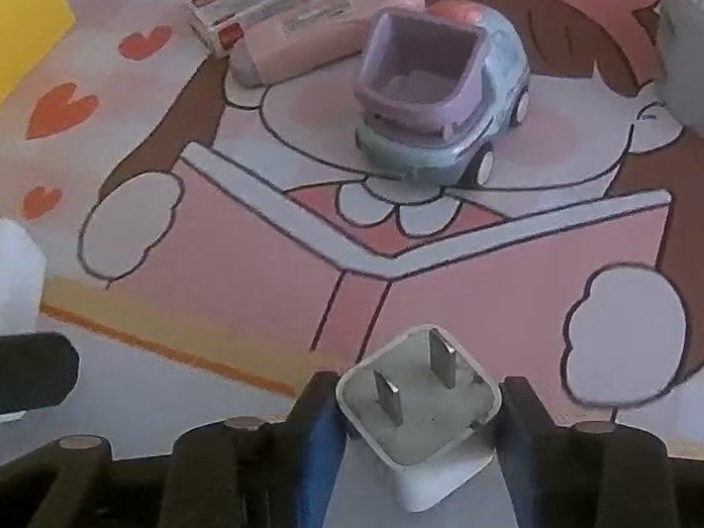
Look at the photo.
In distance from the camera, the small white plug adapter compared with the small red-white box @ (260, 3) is closer.
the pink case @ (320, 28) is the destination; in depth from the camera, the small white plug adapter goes farther
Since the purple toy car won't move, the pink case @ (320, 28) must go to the right in the image to meet it.
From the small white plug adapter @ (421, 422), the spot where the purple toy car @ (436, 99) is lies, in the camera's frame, 5 mm right, 69 mm up and 84 mm forward.
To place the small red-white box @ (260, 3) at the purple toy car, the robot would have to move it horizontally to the right in the image.
